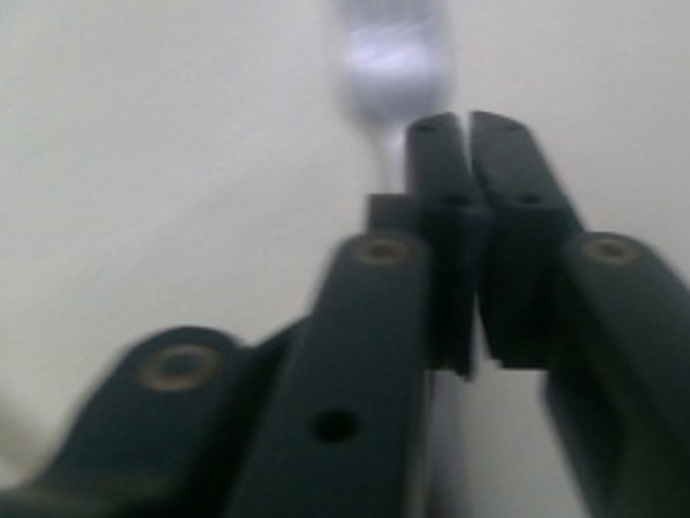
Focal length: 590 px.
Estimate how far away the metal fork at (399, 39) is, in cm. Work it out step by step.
Actual span ≈ 2.3 cm
Endpoints: (345, 44), (440, 36)
Apparent span = √((440 - 345)² + (44 - 36)²) = 95 px
Depth = focal length × actual span / apparent span = 590 × 2.3 / 95 = 14.3 cm
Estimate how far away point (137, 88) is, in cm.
13.1
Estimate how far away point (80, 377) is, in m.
0.124
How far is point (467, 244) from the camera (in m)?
0.086
